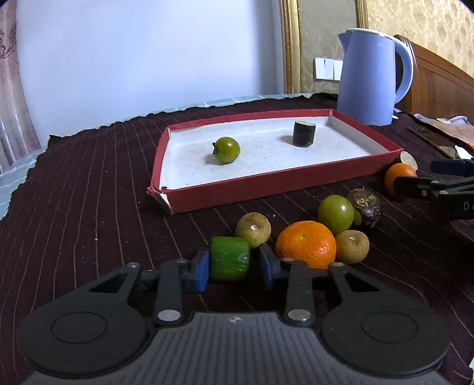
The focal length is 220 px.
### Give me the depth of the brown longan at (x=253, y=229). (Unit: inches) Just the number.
6.4

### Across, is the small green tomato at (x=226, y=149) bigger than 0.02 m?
yes

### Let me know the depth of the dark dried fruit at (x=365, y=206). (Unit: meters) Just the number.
0.173

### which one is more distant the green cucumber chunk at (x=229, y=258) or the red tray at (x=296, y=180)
red tray

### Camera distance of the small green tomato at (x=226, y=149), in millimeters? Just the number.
273

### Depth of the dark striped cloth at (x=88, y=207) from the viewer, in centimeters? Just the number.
22.9

